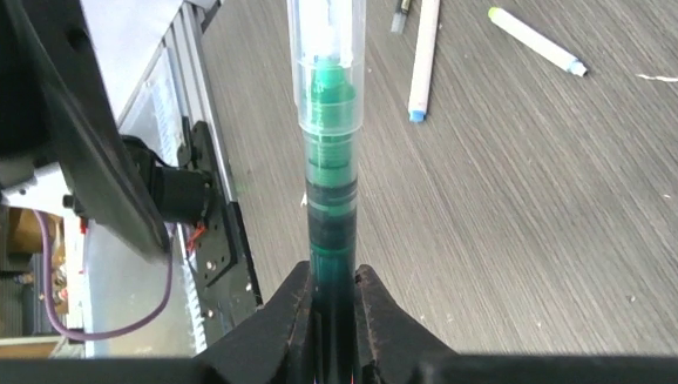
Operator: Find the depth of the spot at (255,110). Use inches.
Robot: The spot at (255,110) sits about 21.7 inches away.
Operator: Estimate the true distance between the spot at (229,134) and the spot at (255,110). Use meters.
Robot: 0.057 meters
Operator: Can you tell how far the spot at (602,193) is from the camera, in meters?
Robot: The camera is 0.273 meters from the spot at (602,193).
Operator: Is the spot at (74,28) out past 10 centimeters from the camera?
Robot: yes
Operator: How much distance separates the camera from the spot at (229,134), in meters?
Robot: Looks like 0.591 meters.
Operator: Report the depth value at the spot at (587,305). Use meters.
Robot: I'd say 0.271 meters.
